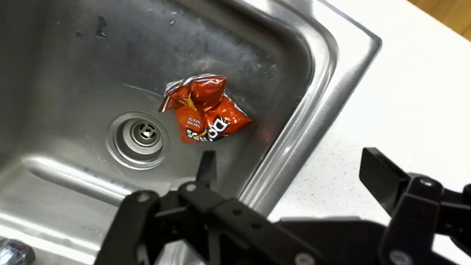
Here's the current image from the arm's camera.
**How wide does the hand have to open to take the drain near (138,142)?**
0.114 m

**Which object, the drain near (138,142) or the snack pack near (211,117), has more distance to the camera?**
the drain

